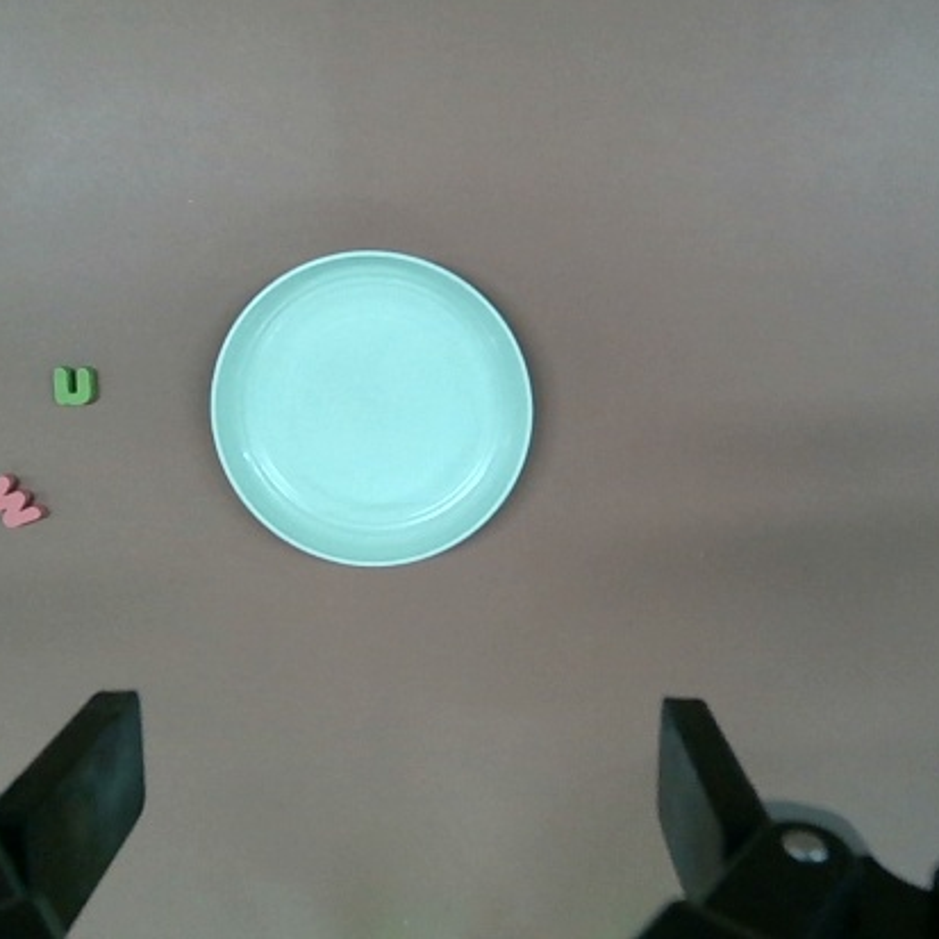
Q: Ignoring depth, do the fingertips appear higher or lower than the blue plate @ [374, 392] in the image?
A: lower
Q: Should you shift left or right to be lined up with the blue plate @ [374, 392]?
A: left
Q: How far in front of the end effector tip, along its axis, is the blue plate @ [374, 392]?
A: 0.405 metres
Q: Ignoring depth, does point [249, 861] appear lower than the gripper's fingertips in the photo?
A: yes
